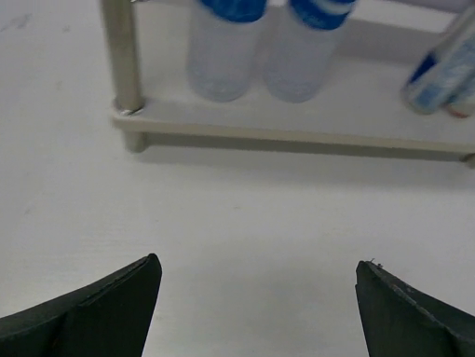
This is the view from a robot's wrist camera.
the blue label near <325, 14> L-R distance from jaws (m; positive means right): 0.048
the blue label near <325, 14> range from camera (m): 0.303
